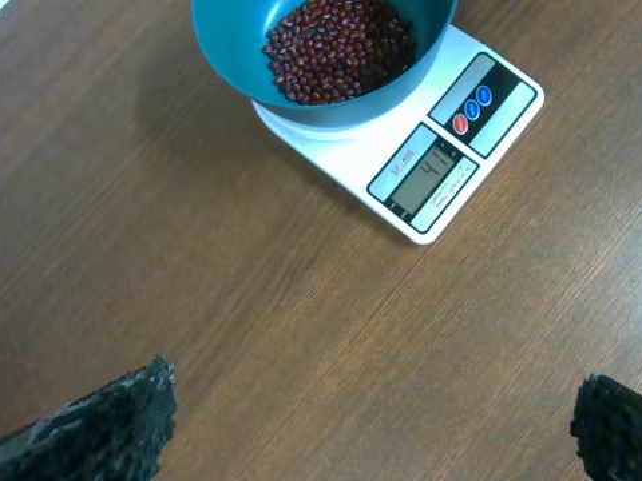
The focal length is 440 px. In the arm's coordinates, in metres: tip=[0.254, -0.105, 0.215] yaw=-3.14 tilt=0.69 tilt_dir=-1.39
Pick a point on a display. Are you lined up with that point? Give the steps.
Display: pixel (436, 165)
Where the gripper would land if it went straight down: (426, 357)
Error right in the picture ≈ 0.010 m
Error up in the picture ≈ 0.139 m
Picture right, in the arm's axes = (cos(yaw), sin(yaw)) = (cos(-3.14), sin(-3.14)) = (-1.000, -0.002)
Picture up, in the arm's axes = (-sin(yaw), cos(yaw)) = (0.002, -1.000)
Move = error right · picture right + error up · picture up = 0.010 · (-1.000, -0.002) + 0.139 · (0.002, -1.000) = (-0.010, -0.139) m
Target = tip + move = (0.254, -0.105) + (-0.010, -0.139) = (0.244, -0.244) m
Length of the move = √((-0.010)² + (-0.139)²) = 0.139 m
Lined up (within 0.02 m)? 0.139 ≥ 0.02, so no
